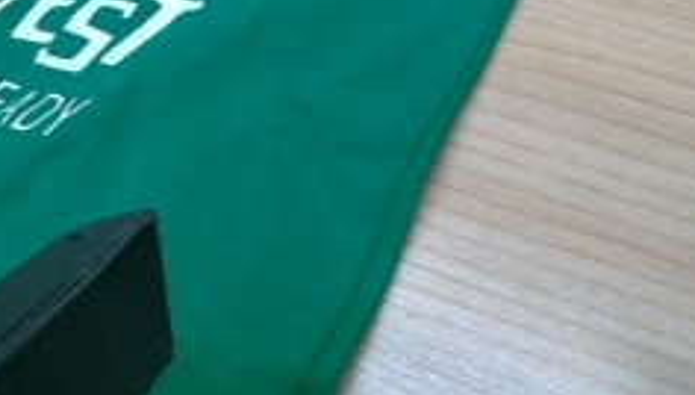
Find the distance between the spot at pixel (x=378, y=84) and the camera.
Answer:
153mm.
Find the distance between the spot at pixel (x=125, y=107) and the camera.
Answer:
159mm.
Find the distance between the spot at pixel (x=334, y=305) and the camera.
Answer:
125mm.
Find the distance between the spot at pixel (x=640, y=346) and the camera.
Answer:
114mm.
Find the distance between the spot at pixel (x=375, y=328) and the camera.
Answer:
124mm.
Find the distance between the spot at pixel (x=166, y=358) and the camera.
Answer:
92mm.
